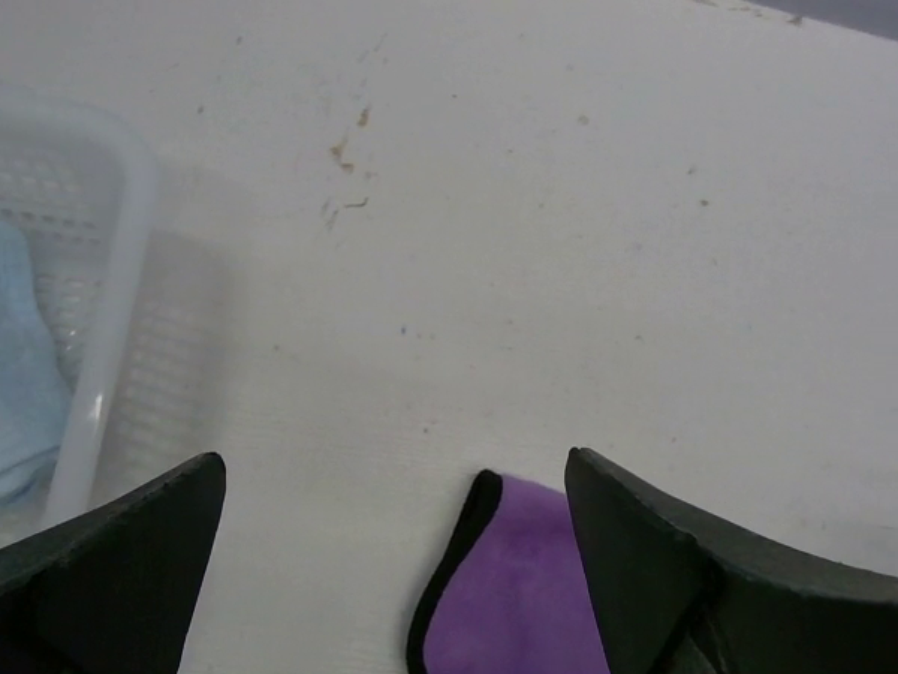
Question: By how much, and which way, is the purple towel at (503,635) off to the side of the gripper?
Answer: right by 2.0 inches

Question: By how much, and which way, is the light blue terry towel at (5,396) off to the side of the gripper?
Answer: left by 7.0 inches

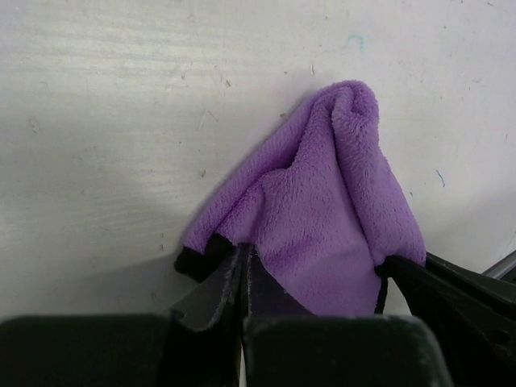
Question: By how much, and which way, is the purple towel at (316,197) off to the side of the gripper?
Answer: right by 1.4 inches

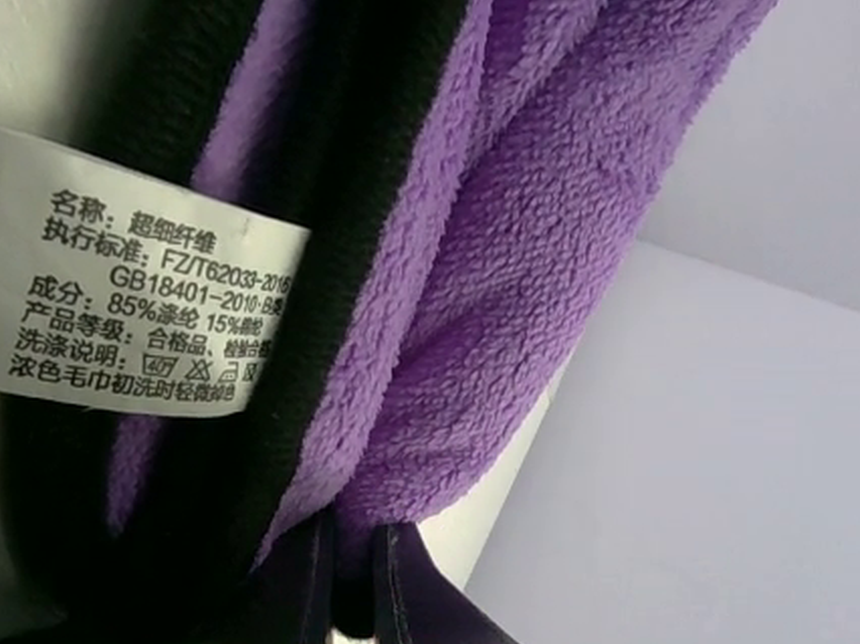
Question: By how much, and which way, is the white tag at (122,291) off to the side of the gripper?
Answer: left by 0.7 inches

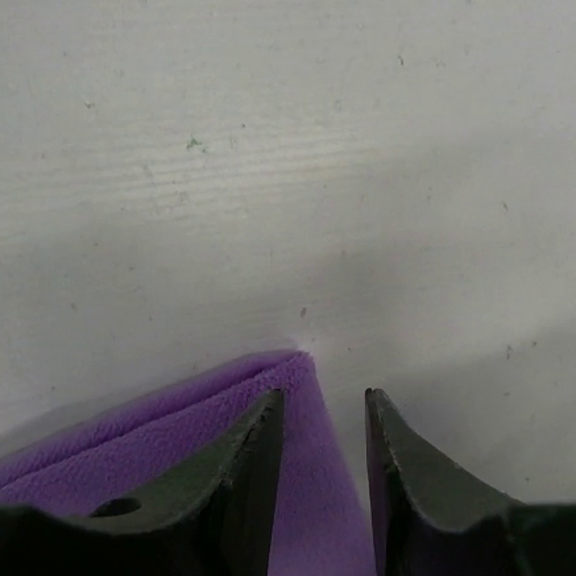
Question: By how much, and which way, is the purple towel at (88,464) off to the side of the gripper?
Answer: left by 3.1 inches

